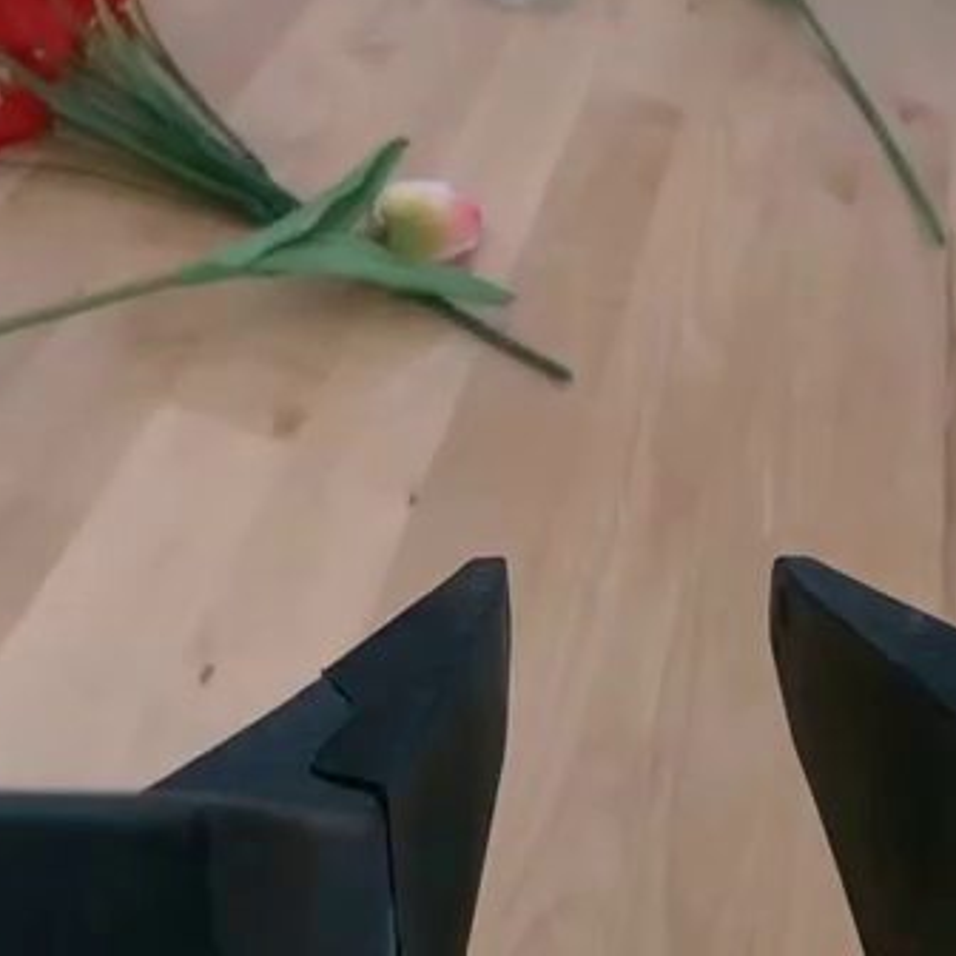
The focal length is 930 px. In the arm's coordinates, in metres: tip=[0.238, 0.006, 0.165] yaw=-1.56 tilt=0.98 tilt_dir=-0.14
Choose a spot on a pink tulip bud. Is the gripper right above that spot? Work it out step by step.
Pink tulip bud: at (428, 220)
Going straight down, the gripper lands at: (454, 889)
Error right in the picture ≈ -0.028 m
Error up in the picture ≈ 0.223 m
Picture right, in the arm's axes = (cos(yaw), sin(yaw)) = (cos(-1.56), sin(-1.56)) = (0.011, -1.000)
Picture up, in the arm's axes = (-sin(yaw), cos(yaw)) = (1.000, 0.011)
Move = error right * picture right + error up * picture up = -0.028 * (0.011, -1.000) + 0.223 * (1.000, 0.011) = (0.223, 0.030) m
New position = tip + move = (0.238, 0.006) + (0.223, 0.030) = (0.461, 0.036) m
Length of the move = sqrt(0.223^2 + 0.030^2) = 0.225 m
Lined up (within 0.02 m)? 0.225 >= 0.02, so no
